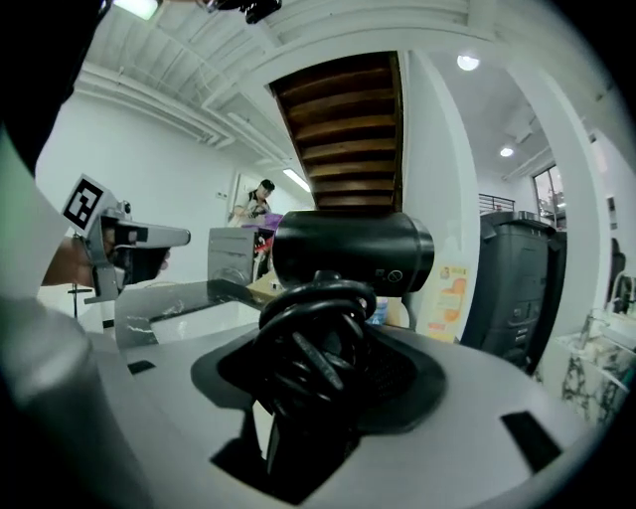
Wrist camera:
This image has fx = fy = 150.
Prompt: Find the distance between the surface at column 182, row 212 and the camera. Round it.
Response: about 1.7 meters

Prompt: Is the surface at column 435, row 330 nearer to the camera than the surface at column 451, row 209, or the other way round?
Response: the surface at column 435, row 330

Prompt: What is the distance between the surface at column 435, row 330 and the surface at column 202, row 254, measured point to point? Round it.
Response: about 2.7 meters

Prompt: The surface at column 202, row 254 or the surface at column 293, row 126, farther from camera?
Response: the surface at column 202, row 254

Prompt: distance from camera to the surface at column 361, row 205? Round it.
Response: about 2.3 meters

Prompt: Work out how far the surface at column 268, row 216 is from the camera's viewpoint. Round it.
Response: about 1.2 meters

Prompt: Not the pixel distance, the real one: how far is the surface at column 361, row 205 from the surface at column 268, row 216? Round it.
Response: about 1.6 meters

